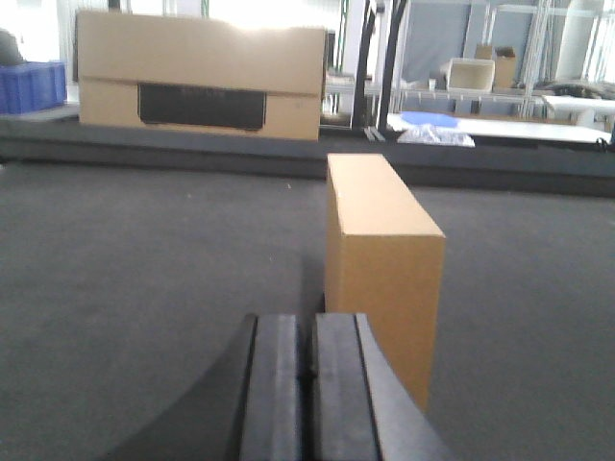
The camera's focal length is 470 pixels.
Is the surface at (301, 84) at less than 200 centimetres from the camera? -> yes
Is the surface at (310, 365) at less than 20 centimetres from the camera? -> yes
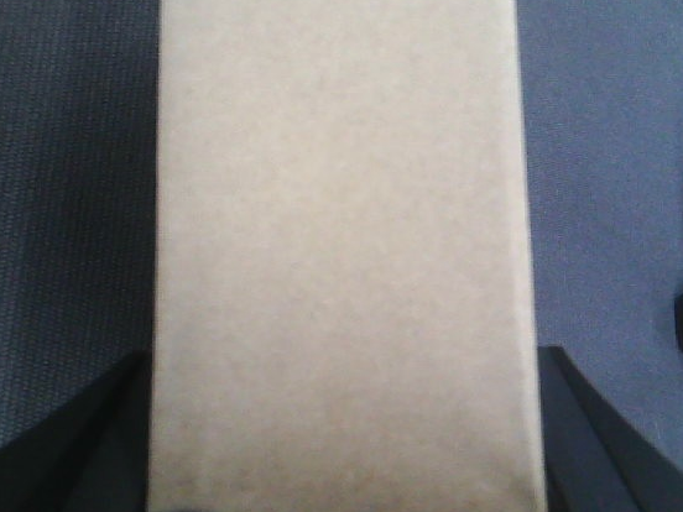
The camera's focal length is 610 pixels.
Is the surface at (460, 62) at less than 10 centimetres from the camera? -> yes
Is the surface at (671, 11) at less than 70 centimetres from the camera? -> yes
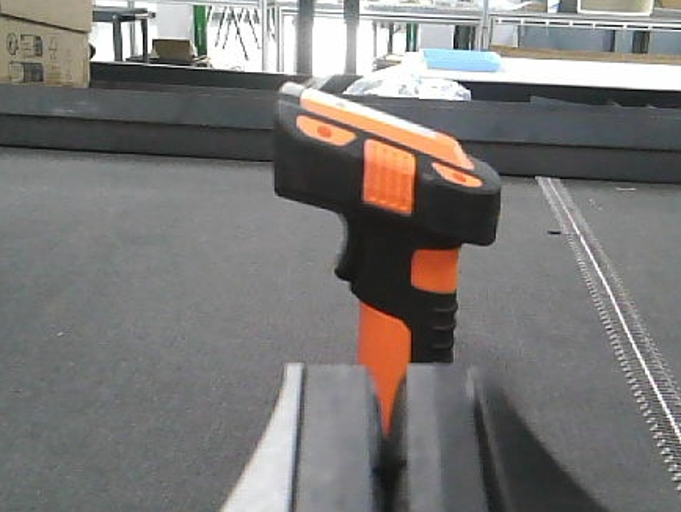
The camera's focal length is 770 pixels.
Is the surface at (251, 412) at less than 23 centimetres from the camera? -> no
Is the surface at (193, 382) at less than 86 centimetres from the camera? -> yes
